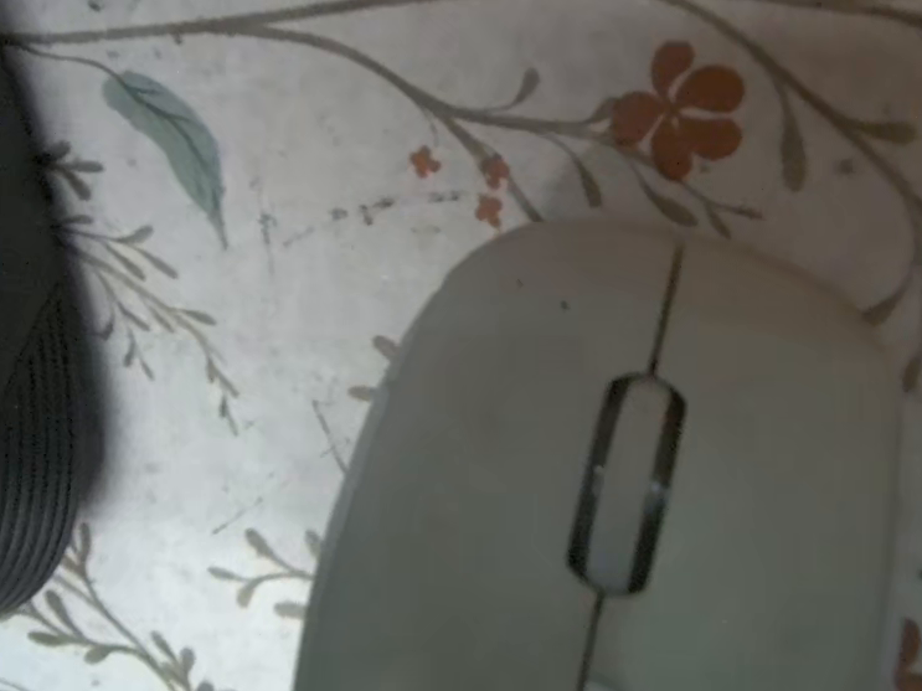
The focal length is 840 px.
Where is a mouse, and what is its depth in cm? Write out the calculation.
Pixel: (597, 649)
Edge pixels: (316, 575), (887, 678)
Apparent size = √((887 − 316)² + (678 − 575)²) = 580 px
Physical size ≈ 6.0 cm
Depth = focal length × physical size ÷ apparent size = 840 × 6.0 ÷ 580 = 8.7 cm
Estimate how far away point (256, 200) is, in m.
0.119
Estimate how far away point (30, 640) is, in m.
0.148
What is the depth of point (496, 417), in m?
0.086
